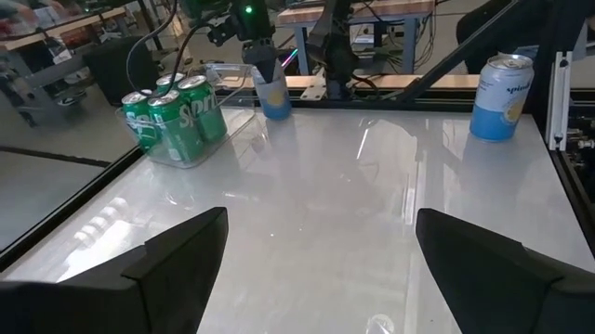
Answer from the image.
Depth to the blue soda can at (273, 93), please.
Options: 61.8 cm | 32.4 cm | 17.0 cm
61.8 cm
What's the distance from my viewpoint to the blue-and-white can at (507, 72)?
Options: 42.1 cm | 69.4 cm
42.1 cm
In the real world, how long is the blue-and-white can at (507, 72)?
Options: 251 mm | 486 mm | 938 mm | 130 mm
130 mm
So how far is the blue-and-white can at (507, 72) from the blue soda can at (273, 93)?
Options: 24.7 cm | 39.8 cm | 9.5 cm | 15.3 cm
39.8 cm
